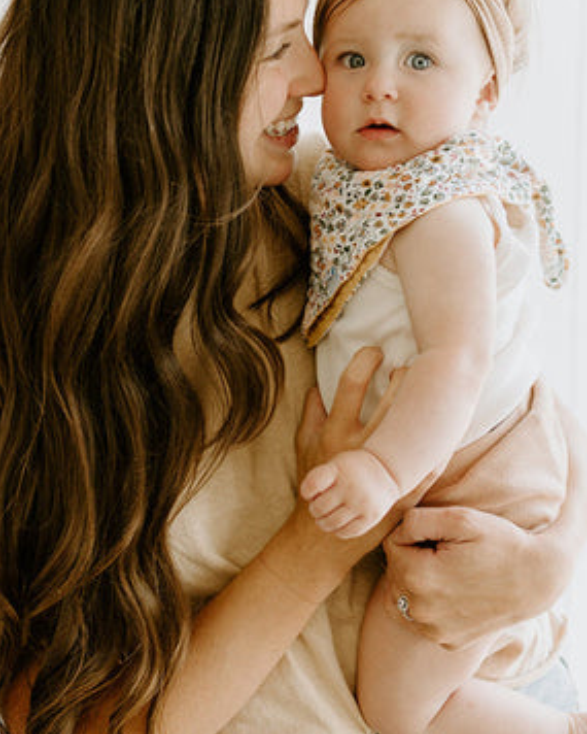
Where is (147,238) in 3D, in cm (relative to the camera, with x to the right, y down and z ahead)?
(-11, -10, 106)

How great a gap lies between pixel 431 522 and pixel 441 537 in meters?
0.01

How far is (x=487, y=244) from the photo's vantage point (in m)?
1.11

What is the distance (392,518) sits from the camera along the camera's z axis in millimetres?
1152

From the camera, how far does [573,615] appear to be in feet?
6.38

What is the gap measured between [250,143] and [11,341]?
25cm

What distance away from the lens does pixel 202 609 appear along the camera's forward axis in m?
1.15

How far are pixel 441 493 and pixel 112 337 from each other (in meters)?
0.32

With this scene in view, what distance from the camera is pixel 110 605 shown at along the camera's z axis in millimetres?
1118

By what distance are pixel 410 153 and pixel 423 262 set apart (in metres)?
0.10

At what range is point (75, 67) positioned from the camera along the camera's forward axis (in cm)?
105

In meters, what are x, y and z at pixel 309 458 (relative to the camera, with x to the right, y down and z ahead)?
(0.01, 0.08, 1.13)

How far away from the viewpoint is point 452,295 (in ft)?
3.56

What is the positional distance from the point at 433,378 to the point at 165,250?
232mm

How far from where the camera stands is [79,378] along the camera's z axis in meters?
1.10

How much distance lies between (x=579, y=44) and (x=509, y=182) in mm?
687

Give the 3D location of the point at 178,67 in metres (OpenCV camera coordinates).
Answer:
(-0.09, -0.23, 1.05)

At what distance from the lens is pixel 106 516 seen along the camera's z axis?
3.63 feet
